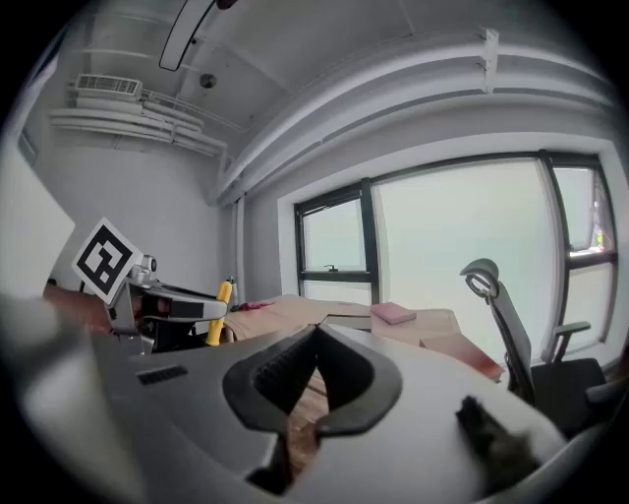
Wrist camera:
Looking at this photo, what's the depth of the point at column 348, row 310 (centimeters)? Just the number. 91.2
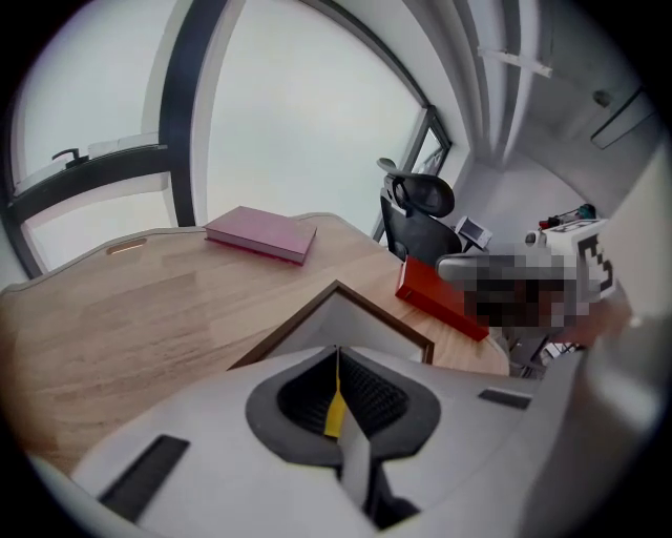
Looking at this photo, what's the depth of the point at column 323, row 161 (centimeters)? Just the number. 86.8
